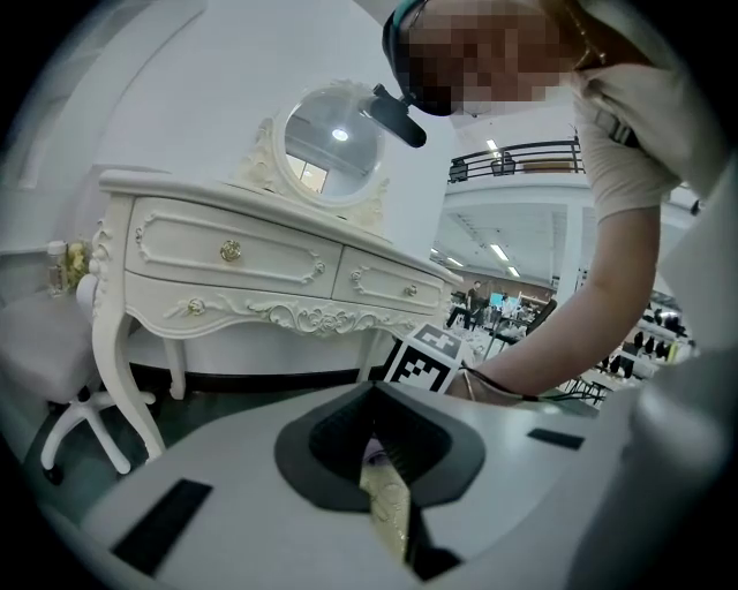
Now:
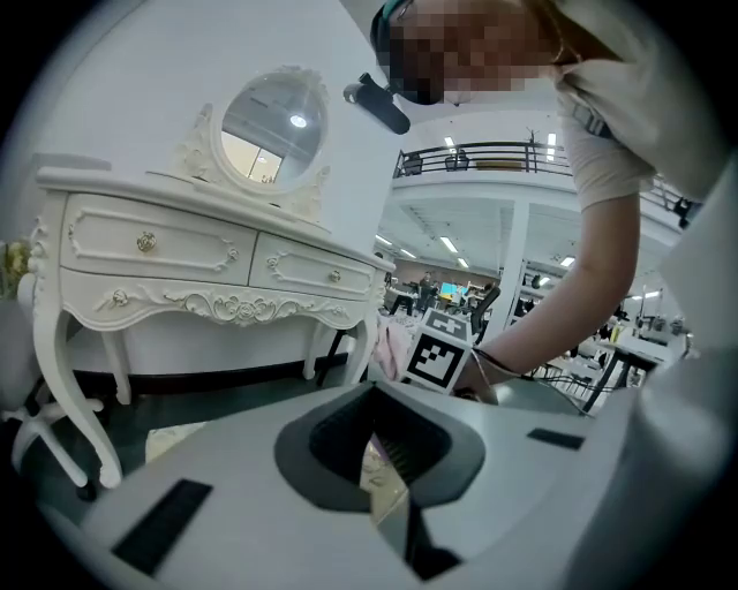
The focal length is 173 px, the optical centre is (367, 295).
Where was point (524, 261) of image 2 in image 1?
[580, 270]
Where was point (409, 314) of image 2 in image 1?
[467, 327]
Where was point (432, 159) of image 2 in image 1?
[478, 164]
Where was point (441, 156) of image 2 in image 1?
[485, 160]
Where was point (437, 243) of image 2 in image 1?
[486, 251]
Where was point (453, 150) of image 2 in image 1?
[497, 153]
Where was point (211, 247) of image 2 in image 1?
[298, 259]
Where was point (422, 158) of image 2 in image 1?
[467, 163]
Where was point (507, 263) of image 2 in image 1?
[563, 272]
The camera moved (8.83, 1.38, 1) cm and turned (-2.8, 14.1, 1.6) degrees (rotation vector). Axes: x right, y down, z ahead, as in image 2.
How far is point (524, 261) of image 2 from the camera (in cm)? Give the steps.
Same point in image 1: (580, 270)
Lens distortion: too large to triangulate
Estimated depth ~ 181.6 cm
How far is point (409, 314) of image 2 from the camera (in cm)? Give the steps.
Same point in image 1: (467, 327)
Lens distortion: too large to triangulate
Estimated depth ~ 111.9 cm
